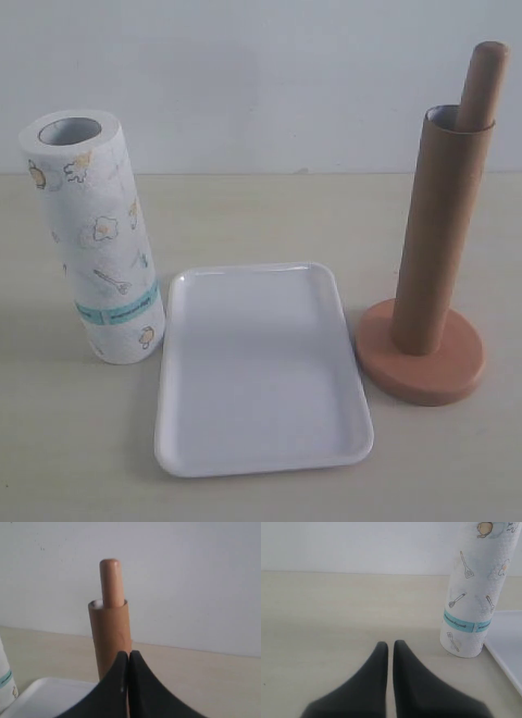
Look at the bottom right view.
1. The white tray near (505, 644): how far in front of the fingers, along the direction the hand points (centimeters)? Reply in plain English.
Measured along the approach axis, the fingertips are short of the white tray near (505, 644) by 23.9 centimeters.
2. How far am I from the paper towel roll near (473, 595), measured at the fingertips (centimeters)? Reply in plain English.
The straight-line distance between the gripper tips and the paper towel roll near (473, 595) is 22.4 centimeters.
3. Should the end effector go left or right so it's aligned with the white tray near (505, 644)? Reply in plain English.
Measured against the claw, the white tray near (505, 644) lies right.
